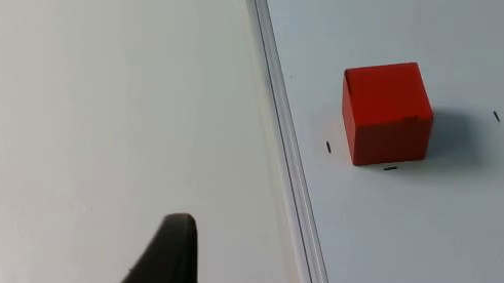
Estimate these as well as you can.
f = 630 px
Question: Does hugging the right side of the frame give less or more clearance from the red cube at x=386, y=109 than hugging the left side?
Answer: Less.

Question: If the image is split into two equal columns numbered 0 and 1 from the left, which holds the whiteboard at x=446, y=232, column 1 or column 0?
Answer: Column 1.

